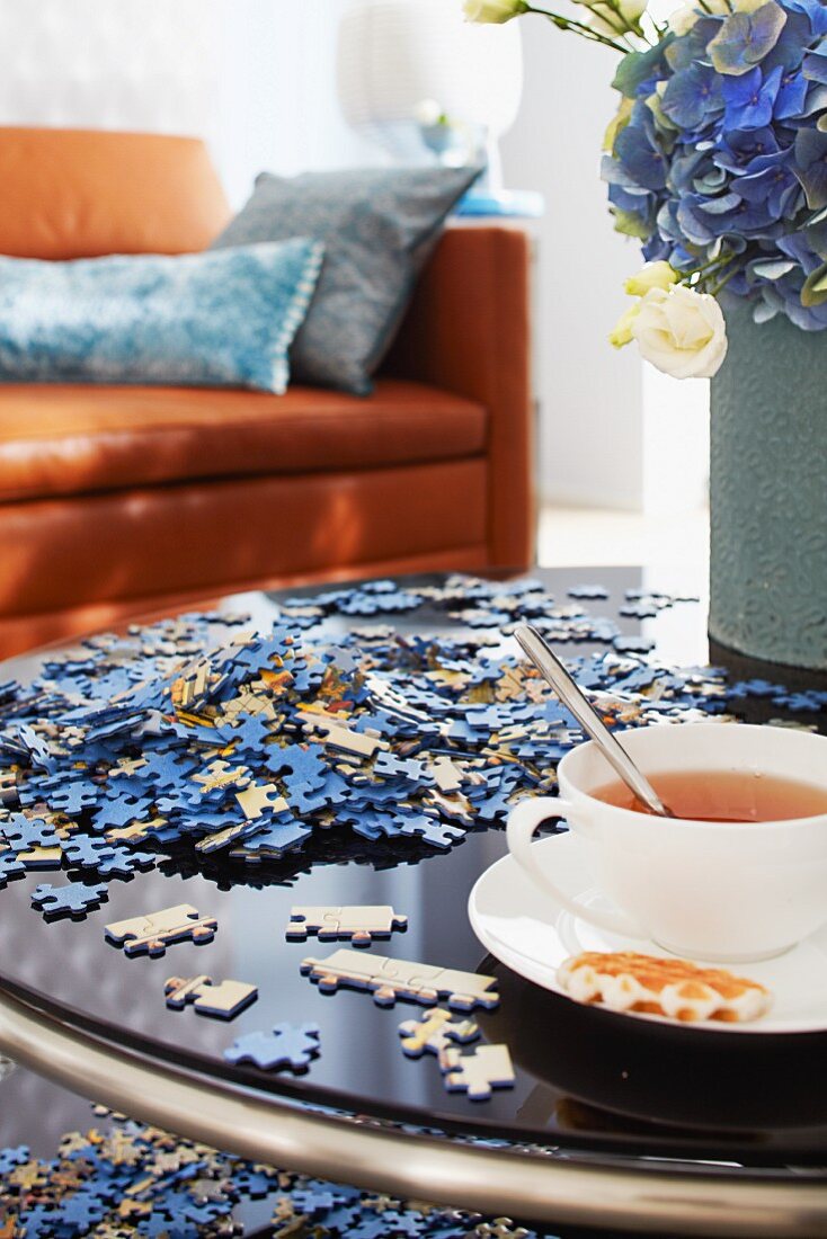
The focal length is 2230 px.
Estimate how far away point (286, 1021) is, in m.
0.67
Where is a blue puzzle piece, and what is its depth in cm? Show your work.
Position in the image: (276, 1048)
Endpoints: (224, 1053), (318, 1042)
Size in the image = √((318 − 224)² + (1053 − 1042)²) = 95 px
Actual size ≈ 2.7 cm
Depth = focal length × actual size ÷ size in the image = 2230 × 2.7 ÷ 95 = 63.4 cm
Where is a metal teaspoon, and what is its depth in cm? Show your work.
Position in the image: (589, 718)
Endpoints: (517, 626), (664, 817)
Size in the image = √((664 − 517)² + (817 − 626)²) = 241 px
Actual size ≈ 7.8 cm
Depth = focal length × actual size ÷ size in the image = 2230 × 7.8 ÷ 241 = 72.2 cm
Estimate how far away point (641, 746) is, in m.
0.73
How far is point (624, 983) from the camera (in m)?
0.64
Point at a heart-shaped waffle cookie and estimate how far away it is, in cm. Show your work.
Position in the image: (661, 988)
Endpoints: (557, 970), (770, 1003)
Size in the image = √((770 − 557)² + (1003 − 970)²) = 216 px
Actual size ≈ 6.2 cm
Depth = focal length × actual size ÷ size in the image = 2230 × 6.2 ÷ 216 = 64.0 cm
